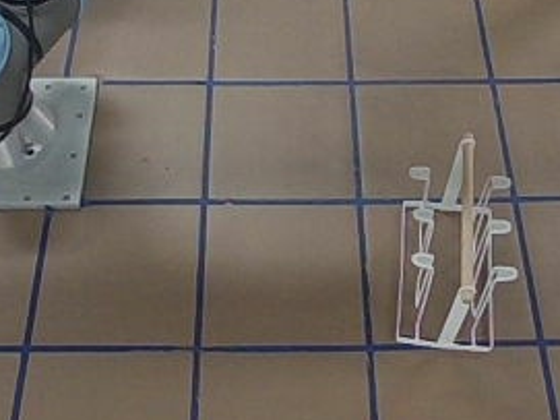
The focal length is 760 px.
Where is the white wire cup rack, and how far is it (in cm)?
(443, 278), 111.2 cm
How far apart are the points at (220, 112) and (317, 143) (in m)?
0.172
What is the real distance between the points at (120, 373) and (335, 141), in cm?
49.8
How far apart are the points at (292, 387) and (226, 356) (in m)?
0.101
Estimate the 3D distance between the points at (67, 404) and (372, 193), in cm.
54.6
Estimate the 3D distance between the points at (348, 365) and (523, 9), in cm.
76.3
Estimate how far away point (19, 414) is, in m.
1.020
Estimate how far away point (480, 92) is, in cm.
128.6
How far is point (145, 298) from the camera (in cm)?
110.2
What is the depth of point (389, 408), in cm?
102.0
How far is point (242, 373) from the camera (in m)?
1.047
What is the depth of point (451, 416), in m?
1.010
